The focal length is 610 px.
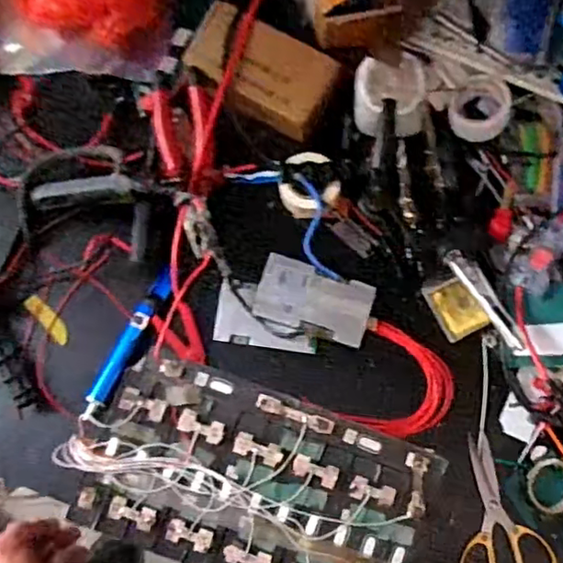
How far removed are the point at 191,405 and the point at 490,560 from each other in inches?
13.81

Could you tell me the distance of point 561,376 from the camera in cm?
62.8

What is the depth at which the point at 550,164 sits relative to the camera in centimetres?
69.2

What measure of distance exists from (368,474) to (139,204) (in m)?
0.382

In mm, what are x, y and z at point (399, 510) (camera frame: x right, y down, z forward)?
(107, 208, 513)

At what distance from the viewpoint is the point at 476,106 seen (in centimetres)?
72.7

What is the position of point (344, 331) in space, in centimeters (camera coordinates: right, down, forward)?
(7.1, 5.9, 66.4)

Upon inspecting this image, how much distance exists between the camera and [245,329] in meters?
0.677

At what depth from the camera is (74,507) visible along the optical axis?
1.787 ft

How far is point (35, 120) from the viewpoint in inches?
30.89

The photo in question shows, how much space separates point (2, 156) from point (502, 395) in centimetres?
62.5

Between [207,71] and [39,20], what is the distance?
0.636ft

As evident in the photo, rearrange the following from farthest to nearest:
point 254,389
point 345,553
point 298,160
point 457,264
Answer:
1. point 298,160
2. point 457,264
3. point 254,389
4. point 345,553

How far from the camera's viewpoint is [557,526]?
578 mm

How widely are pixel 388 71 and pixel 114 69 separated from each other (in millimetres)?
313

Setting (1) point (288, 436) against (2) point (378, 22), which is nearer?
(1) point (288, 436)

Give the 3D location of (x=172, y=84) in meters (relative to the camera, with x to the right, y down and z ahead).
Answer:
(-0.113, -0.202, 0.762)

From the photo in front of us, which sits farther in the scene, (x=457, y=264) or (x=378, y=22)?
(x=378, y=22)

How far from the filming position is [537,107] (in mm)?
750

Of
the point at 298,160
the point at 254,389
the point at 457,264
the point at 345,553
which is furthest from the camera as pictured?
the point at 298,160

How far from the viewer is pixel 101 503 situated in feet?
1.777

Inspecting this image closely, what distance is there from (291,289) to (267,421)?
0.551ft

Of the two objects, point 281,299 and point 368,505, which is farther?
point 281,299
